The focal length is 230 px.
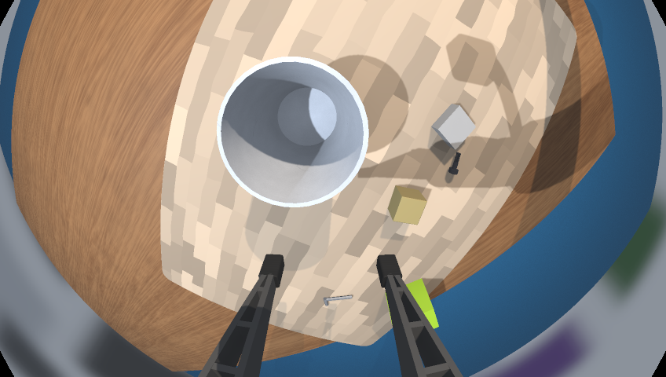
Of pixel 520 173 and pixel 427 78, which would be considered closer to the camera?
pixel 427 78

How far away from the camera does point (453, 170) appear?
0.746 ft

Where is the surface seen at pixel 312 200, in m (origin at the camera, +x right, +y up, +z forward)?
(-0.012, -0.008, 0.142)

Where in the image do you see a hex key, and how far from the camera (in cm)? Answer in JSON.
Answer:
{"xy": [336, 298], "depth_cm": 31.7}

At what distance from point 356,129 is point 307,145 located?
9.4 cm

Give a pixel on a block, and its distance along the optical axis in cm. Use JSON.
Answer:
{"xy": [454, 126], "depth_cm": 20.1}

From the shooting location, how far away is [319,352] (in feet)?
5.76

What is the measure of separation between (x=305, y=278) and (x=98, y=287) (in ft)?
2.25

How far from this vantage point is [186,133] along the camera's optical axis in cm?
22.0

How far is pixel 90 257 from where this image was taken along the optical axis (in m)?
0.33

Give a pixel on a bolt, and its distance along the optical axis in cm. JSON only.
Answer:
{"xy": [455, 165], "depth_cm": 22.7}

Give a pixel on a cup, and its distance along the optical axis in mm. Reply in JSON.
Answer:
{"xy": [292, 132], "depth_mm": 219}

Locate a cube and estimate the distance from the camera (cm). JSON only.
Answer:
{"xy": [407, 205], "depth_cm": 22.3}

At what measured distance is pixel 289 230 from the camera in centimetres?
27.1

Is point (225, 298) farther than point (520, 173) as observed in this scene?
Yes

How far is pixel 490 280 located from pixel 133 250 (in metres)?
2.02

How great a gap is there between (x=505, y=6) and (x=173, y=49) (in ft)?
1.25

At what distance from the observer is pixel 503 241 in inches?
11.31

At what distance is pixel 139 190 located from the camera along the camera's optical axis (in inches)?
9.87

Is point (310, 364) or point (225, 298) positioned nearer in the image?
point (225, 298)

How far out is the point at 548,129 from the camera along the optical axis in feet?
0.70

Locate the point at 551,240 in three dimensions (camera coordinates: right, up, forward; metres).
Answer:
(1.822, -0.435, 1.268)
